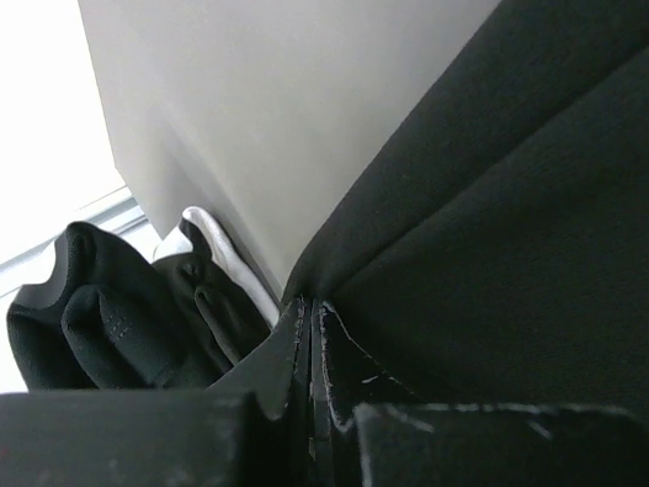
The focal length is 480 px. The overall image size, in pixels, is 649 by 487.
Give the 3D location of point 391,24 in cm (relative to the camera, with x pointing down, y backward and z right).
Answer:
(-3.3, -7.3, 1.0)

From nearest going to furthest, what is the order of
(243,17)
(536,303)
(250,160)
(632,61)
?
(632,61) → (536,303) → (243,17) → (250,160)

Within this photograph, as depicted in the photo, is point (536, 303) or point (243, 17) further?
point (243, 17)

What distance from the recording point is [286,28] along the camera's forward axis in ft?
0.312

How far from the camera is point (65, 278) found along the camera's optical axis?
15.3 cm

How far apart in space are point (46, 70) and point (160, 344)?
16.4 cm

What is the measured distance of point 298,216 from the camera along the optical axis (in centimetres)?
13.4

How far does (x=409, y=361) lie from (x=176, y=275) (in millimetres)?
89

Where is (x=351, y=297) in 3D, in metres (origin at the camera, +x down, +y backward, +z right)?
(0.014, -0.126, 0.007)

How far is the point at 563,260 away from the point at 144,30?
150 millimetres

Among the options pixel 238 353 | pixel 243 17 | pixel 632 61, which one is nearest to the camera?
pixel 632 61

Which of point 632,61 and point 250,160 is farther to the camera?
point 250,160

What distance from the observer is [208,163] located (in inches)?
6.81

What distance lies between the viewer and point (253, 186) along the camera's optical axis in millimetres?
150

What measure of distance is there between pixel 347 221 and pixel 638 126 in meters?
0.065

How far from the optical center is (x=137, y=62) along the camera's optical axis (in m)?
0.182

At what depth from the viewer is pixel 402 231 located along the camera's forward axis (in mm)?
94

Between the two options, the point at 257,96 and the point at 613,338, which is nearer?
the point at 613,338

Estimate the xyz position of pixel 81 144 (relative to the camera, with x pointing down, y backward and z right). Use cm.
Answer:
(-6.4, -30.5, -15.8)

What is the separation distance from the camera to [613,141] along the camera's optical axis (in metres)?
0.055

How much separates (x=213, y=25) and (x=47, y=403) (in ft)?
0.356

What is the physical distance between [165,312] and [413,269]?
95mm

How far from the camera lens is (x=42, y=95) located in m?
0.244
